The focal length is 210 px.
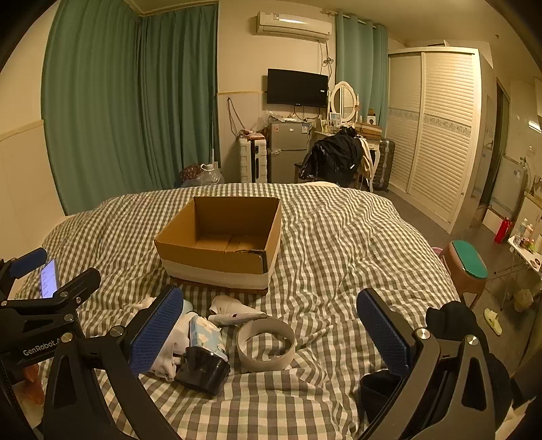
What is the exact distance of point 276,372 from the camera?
0.644 ft

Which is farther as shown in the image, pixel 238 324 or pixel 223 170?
pixel 223 170

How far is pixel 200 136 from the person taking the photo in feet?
7.50

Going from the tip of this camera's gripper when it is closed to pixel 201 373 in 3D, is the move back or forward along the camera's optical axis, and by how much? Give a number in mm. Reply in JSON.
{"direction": "forward", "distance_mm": 55}

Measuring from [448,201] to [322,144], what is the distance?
160.9cm

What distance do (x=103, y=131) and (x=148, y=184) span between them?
1112 mm

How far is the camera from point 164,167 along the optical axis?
2306mm

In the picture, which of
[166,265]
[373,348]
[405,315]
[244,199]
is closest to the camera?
[373,348]

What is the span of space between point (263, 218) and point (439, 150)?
2379 millimetres

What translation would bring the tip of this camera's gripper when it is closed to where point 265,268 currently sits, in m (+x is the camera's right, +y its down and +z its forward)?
(-0.011, 0.032, 0.216)

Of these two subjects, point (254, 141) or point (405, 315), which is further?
point (254, 141)

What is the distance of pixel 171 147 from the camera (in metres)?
2.25

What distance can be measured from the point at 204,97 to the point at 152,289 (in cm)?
239.2

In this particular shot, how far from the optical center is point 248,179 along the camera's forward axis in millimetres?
2159

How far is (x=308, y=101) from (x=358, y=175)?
1.27 m

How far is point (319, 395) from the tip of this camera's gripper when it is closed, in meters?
0.17

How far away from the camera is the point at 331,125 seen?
2217 mm

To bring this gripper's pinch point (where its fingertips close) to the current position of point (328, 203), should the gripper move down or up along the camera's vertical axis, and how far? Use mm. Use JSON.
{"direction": "up", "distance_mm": 115}

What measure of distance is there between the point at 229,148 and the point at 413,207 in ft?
7.86

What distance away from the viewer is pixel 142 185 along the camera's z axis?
204.1cm

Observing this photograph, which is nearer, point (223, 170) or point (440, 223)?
point (440, 223)

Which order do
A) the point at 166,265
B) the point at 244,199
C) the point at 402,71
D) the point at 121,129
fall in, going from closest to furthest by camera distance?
the point at 166,265 < the point at 244,199 < the point at 121,129 < the point at 402,71

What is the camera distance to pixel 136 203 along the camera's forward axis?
0.66 metres

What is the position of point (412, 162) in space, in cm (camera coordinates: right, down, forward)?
(181.0, -82.2, 213.0)

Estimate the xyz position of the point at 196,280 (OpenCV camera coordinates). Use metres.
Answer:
(-0.145, 0.103, 0.383)

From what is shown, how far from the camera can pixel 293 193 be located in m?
0.75

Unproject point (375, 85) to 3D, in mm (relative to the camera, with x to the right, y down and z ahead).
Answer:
(1451, -1965, 2138)
